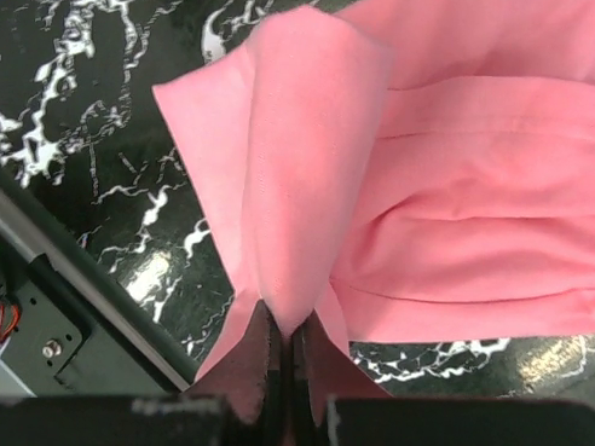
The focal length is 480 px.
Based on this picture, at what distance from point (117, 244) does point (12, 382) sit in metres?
0.204

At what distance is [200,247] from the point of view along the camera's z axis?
0.310 meters

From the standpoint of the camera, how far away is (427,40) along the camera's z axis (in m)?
0.214

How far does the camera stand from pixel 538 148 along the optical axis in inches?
8.29

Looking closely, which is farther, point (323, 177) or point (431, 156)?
point (431, 156)

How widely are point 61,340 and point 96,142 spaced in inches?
6.62

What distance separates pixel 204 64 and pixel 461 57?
0.456 ft

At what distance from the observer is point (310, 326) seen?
11.4cm

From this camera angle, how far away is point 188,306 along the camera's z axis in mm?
328

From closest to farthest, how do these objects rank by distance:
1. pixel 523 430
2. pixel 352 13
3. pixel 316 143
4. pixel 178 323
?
pixel 523 430
pixel 316 143
pixel 352 13
pixel 178 323

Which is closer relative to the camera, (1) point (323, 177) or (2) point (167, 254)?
(1) point (323, 177)

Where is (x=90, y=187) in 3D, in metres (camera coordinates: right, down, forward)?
(-0.143, -0.024, 0.326)

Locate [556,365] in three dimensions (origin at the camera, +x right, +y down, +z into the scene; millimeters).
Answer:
(142, 78, 254)

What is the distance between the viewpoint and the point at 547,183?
0.213 metres

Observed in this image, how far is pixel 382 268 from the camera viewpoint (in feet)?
0.810

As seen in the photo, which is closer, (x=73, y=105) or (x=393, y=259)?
(x=393, y=259)

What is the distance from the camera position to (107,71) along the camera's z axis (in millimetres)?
296

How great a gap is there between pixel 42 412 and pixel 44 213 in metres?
0.358

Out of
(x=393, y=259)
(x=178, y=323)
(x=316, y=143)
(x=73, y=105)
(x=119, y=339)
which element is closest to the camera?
(x=316, y=143)

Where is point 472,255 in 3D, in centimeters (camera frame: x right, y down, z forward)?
(8.6, 1.6, 23.2)

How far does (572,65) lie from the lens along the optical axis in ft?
0.678

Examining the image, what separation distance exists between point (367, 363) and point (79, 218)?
22.4 centimetres
